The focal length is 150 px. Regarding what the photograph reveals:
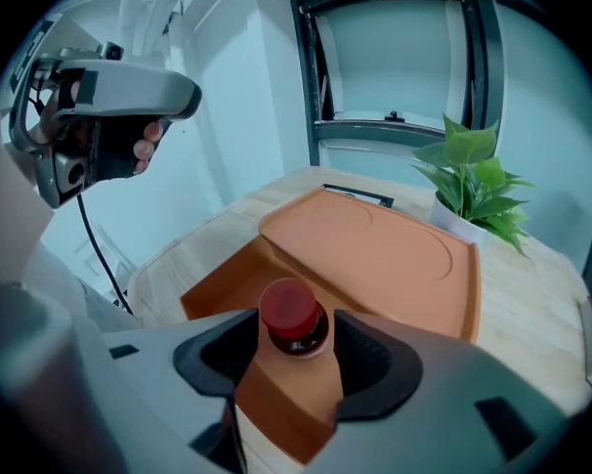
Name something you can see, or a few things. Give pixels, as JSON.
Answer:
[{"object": "small dark bottle", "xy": [288, 317]}]

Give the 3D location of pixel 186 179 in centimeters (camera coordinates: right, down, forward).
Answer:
(-84.8, -45.0, 94.3)

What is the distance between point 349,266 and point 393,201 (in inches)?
10.98

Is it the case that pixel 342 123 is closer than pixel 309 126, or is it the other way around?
pixel 342 123

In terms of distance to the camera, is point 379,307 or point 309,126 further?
point 309,126

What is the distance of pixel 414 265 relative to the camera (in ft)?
0.399

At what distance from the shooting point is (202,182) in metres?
1.046

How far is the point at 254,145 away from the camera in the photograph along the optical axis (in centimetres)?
79.7

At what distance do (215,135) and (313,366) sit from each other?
1.464 metres

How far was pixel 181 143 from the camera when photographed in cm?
79.9

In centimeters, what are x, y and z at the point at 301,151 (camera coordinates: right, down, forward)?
(3.4, -51.6, 82.4)

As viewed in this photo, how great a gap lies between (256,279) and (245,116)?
0.943 metres

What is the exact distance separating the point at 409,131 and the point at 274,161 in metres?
0.712

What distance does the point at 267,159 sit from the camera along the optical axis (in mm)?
802

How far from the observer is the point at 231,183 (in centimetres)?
123.4

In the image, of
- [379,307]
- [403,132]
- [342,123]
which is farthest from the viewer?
[342,123]

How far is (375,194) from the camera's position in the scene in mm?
353

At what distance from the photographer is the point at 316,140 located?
2.755ft
